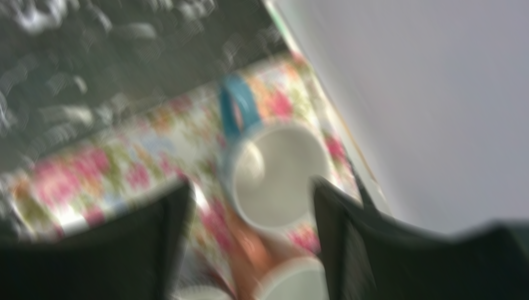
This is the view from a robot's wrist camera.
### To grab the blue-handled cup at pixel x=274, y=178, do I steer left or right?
To grasp the blue-handled cup at pixel x=274, y=178, the jaws have to slide right.

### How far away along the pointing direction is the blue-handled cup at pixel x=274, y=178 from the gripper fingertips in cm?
The along-axis distance from the fingertips to the blue-handled cup at pixel x=274, y=178 works out to 7 cm.

